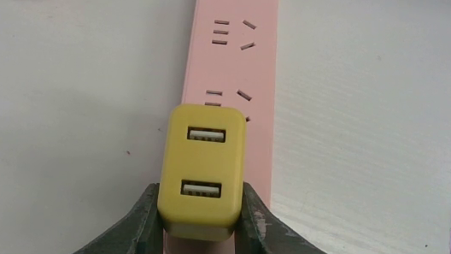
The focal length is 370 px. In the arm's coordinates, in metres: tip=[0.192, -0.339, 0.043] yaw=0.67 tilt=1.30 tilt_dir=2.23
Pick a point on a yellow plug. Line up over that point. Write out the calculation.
Yellow plug: at (202, 177)
Spot straight below the gripper: (202, 190)
Gap right in the picture ≈ -0.001 m
Gap up in the picture ≈ -0.007 m, after correcting for the viewing angle (in raw pixels, the point is above the landing spot)
Picture right, in the arm's axes = (cos(yaw), sin(yaw)) = (cos(0.67), sin(0.67)) = (0.784, 0.621)
Picture up, in the arm's axes = (-sin(yaw), cos(yaw)) = (-0.621, 0.784)
Move = gap right × picture right + gap up × picture up = -0.001 × (0.784, 0.621) + (-0.007) × (-0.621, 0.784) = (0.004, -0.006) m
Goal = tip + move = (0.192, -0.339) + (0.004, -0.006) = (0.196, -0.345) m
Distance to move = √(0.004² + (-0.006)²) = 0.007 m
Lined up to begin with (within 0.02 m)? 0.007 < 0.02, so yes
